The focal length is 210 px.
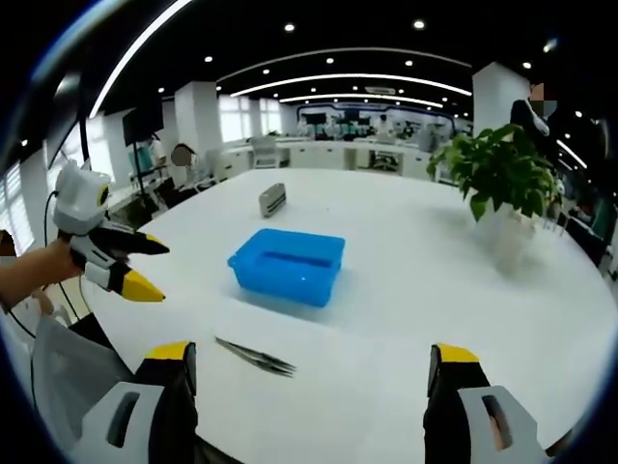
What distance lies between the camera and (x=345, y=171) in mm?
1023

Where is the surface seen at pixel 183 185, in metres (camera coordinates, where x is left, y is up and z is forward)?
(1.490, 0.730, 1.971)

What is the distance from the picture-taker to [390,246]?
42.0 cm

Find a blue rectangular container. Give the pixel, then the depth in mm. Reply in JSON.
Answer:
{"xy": [287, 265], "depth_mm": 380}

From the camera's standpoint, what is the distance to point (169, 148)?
346.7 centimetres

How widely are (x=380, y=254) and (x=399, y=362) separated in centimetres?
23.1

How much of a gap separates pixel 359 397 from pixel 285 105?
22.915 ft

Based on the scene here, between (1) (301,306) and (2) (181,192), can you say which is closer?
(1) (301,306)

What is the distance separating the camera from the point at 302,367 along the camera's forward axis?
214 millimetres

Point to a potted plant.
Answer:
(498, 170)

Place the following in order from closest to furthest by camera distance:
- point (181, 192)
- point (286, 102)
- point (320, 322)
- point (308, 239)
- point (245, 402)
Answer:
1. point (245, 402)
2. point (320, 322)
3. point (308, 239)
4. point (181, 192)
5. point (286, 102)

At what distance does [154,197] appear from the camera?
1.757 meters

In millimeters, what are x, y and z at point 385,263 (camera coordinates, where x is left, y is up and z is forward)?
(-142, -30, 374)

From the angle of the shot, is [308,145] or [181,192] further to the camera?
[308,145]

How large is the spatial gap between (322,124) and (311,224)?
18.303ft

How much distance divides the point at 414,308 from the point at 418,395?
0.458 ft

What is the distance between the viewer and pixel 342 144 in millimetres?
2612

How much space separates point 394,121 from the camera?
458.8 centimetres

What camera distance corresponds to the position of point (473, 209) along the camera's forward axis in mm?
387
